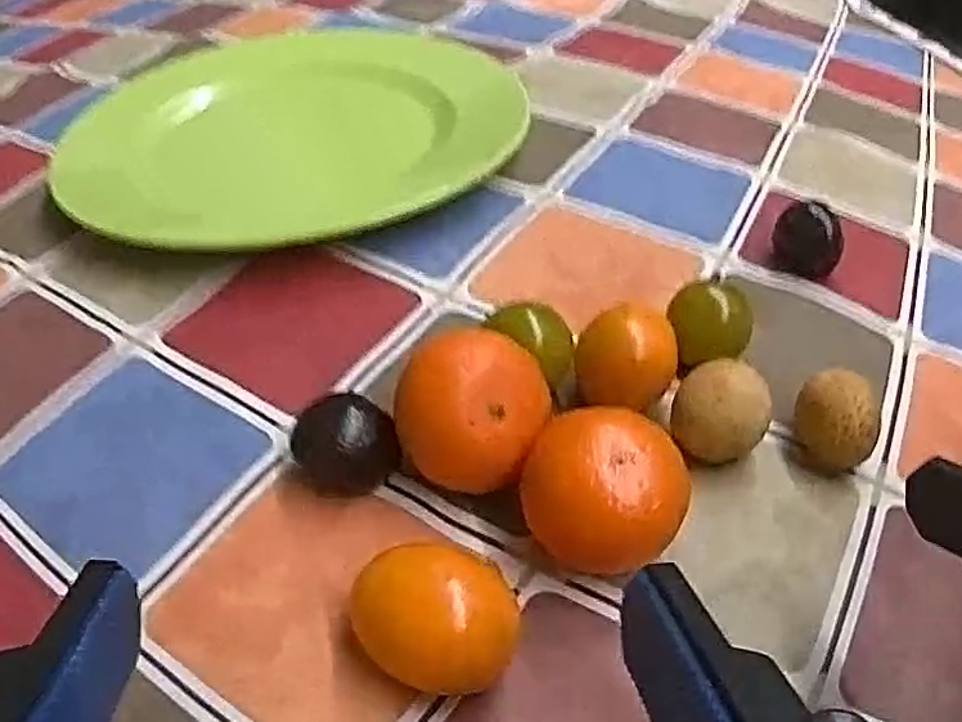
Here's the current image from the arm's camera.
Prompt: If a caption for this image read 'the brown round fruit at (720,412) is on the right, the dark fruit at (341,442) is on the left', would the caption contain an error?
[1] no
[2] yes
Response: [1] no

Prompt: If tape were laid horizontally from the left edge of the picture, which would it reach using less tape, the small orange citrus at (606,481) or the dark fruit at (341,442)?
[1] the small orange citrus
[2] the dark fruit
Response: [2] the dark fruit

